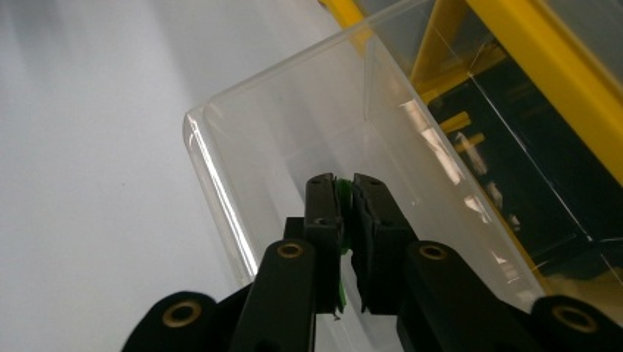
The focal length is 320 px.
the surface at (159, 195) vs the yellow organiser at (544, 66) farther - the surface at (159, 195)
